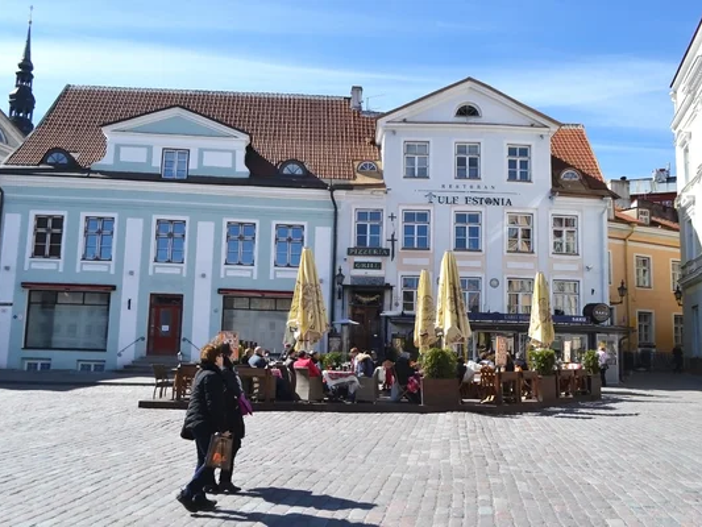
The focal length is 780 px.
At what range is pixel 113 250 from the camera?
98.6 feet

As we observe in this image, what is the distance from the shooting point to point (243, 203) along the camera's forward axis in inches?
1211

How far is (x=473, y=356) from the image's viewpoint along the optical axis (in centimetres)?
2878

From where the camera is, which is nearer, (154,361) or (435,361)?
(435,361)

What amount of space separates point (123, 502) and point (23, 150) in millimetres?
27368

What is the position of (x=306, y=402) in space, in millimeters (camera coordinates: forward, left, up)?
(16295, 937, -2906)

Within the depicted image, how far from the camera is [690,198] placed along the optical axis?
33318 millimetres

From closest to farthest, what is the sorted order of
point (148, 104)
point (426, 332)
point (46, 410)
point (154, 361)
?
point (46, 410) → point (426, 332) → point (154, 361) → point (148, 104)

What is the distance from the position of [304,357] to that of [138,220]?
15.2m

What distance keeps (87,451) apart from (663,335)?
35868 millimetres

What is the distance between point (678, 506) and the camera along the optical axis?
741cm

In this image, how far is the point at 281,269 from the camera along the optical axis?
1199 inches

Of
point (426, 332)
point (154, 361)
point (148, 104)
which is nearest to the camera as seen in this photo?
point (426, 332)

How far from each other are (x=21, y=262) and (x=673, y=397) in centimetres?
2334

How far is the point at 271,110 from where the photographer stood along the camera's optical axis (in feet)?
118

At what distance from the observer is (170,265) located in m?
30.1

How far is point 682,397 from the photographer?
22.3m

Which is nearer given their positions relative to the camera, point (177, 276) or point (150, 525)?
point (150, 525)

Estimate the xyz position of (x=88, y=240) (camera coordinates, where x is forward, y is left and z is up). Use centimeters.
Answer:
(3018, 1016, 89)

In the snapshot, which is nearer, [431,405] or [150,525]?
[150,525]

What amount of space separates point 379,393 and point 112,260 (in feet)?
49.8

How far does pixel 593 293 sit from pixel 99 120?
2226cm

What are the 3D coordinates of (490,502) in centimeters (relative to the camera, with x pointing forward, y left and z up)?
(748, -134, -229)
